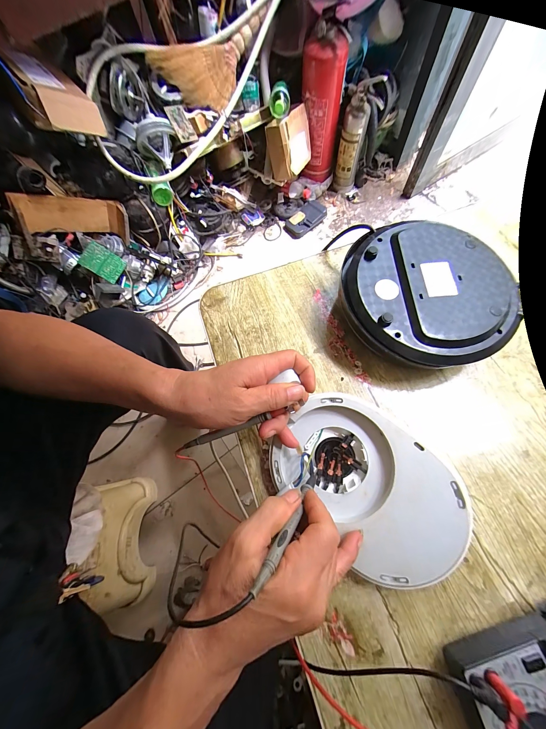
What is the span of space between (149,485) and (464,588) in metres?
0.74

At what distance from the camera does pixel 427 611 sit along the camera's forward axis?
25.7 centimetres

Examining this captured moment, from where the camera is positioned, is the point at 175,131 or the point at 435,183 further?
the point at 435,183

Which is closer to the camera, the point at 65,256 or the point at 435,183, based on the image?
the point at 65,256

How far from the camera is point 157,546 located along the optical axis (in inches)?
27.20

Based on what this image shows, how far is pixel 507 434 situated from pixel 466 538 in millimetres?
158

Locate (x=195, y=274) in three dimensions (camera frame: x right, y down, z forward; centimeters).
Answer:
(-31.5, -36.6, 102.9)

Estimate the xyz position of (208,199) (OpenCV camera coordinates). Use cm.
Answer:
(-25.5, -65.1, 99.9)

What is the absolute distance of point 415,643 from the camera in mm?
246

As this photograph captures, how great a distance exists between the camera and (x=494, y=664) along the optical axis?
21.3 cm

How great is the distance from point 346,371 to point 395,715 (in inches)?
13.19

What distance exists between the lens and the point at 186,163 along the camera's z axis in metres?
0.84

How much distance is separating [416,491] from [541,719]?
17.5 cm

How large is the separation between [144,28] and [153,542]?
4.925ft

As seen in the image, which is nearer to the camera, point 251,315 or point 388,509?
point 388,509

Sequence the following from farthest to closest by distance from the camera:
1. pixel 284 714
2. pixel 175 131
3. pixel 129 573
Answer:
pixel 175 131, pixel 129 573, pixel 284 714

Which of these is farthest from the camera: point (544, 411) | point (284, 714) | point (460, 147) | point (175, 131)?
point (460, 147)

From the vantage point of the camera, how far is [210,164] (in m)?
0.91

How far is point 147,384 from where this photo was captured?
23.5cm

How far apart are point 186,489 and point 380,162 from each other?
1552 millimetres

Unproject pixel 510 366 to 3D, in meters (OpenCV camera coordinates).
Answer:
(0.328, 0.003, 0.350)

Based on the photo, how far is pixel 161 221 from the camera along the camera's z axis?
0.94m

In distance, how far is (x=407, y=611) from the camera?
0.842 ft
